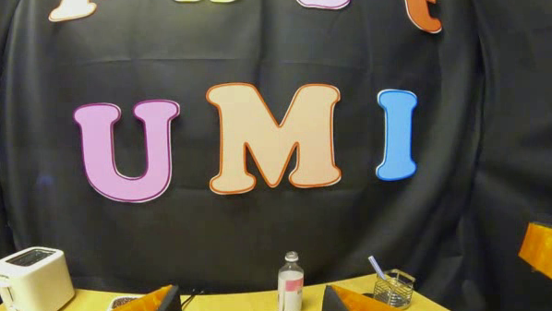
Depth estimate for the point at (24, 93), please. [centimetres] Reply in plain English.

Its depth is about 64.6 centimetres.

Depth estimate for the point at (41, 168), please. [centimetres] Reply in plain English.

Its depth is about 65.6 centimetres.

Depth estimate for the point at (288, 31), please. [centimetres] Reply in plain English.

Its depth is about 77.3 centimetres.

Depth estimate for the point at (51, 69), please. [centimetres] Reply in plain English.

Its depth is about 66.3 centimetres.

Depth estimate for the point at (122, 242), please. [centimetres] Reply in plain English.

Its depth is about 69.2 centimetres.

